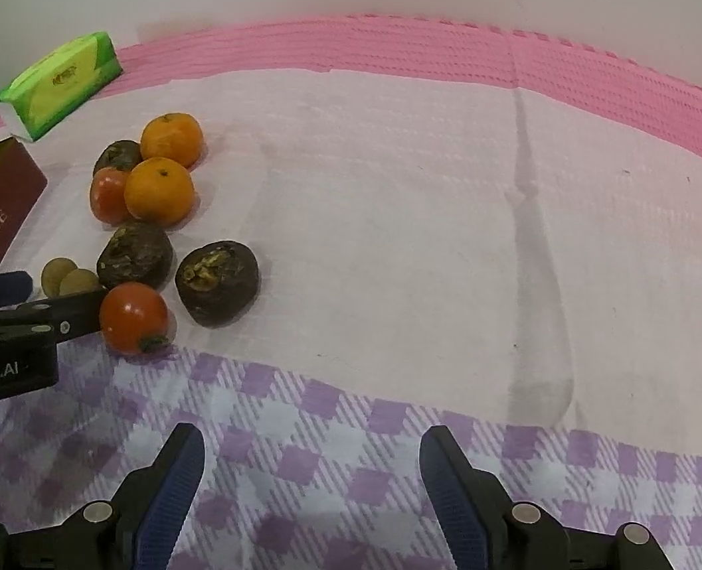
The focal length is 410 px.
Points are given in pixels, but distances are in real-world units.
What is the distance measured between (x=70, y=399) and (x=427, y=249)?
0.18 m

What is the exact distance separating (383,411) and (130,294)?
11.2 cm

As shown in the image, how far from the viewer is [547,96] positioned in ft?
0.86

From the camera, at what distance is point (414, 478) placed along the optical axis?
0.13 m

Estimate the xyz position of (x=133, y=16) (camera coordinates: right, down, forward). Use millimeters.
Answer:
(-267, -363, 394)

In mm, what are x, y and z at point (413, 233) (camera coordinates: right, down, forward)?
(29, -24, 190)

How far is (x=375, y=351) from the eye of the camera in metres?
0.16

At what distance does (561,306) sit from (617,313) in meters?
0.03

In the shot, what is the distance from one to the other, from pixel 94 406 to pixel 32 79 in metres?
0.36

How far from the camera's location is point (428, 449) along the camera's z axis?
10.8cm

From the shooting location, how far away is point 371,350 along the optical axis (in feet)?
0.51

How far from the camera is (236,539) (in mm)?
117

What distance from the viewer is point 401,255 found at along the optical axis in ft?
0.60

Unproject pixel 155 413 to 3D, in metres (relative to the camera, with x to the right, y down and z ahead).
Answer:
(-0.079, 0.051, 0.145)

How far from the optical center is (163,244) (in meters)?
0.18

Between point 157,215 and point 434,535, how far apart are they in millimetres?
190

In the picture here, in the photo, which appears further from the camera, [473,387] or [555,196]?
[555,196]

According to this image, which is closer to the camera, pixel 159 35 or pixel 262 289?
pixel 262 289

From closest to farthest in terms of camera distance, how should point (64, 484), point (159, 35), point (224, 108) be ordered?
point (64, 484) → point (224, 108) → point (159, 35)

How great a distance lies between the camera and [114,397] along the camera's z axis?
15.0 centimetres

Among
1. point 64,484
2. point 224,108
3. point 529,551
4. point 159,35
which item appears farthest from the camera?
point 159,35

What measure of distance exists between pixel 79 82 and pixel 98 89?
1.12 inches

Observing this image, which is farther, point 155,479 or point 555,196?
point 555,196
